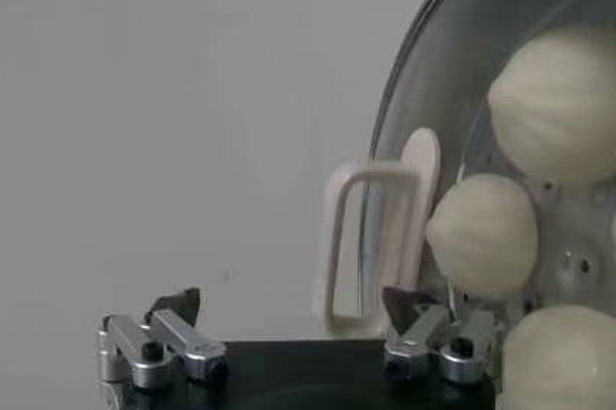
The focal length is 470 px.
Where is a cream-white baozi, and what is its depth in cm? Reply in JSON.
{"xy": [571, 92], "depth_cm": 20.2}
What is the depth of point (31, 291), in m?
0.508
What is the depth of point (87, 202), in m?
0.505
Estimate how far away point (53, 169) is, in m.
0.500
